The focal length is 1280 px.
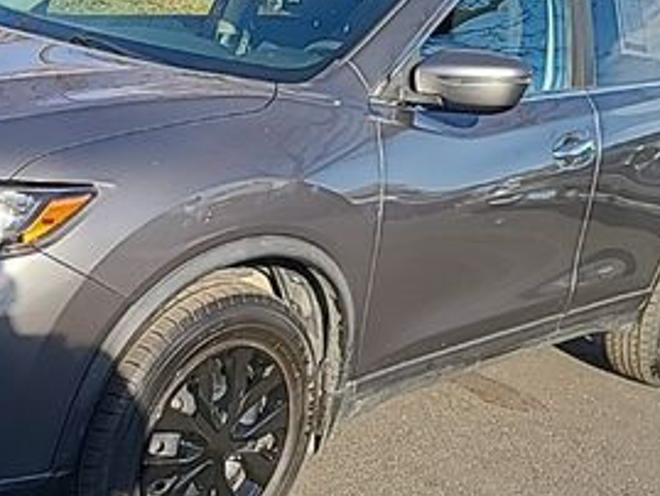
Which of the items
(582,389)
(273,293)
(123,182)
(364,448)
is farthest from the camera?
(582,389)

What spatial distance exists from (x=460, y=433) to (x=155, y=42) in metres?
1.91

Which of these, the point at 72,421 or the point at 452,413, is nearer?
the point at 72,421

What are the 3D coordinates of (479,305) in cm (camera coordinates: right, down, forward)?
(48, 19, 419)

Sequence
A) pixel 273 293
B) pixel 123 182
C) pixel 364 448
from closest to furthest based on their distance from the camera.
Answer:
pixel 123 182 → pixel 273 293 → pixel 364 448

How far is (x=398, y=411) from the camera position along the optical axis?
4886 millimetres

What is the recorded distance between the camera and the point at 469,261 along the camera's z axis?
158 inches

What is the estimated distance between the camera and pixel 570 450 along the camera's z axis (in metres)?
4.82

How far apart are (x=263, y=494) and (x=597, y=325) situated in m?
1.94

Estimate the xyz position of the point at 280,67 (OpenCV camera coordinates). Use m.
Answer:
(-0.14, -0.51, 3.66)

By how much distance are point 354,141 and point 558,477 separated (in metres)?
1.66

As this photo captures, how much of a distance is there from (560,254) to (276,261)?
1448mm

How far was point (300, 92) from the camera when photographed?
3.49 m

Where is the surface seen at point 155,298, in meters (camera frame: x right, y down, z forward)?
(-0.41, 0.12, 3.02)

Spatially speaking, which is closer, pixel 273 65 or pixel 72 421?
pixel 72 421

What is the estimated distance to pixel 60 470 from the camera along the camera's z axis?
296 cm

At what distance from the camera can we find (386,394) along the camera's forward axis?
3.96 m

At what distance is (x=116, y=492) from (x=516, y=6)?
2.17 m

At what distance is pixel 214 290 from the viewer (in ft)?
10.5

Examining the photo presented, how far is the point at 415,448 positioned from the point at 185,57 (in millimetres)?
1694

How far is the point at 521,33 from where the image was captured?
4310 millimetres

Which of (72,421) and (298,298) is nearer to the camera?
(72,421)

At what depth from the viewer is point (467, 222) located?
3.93m
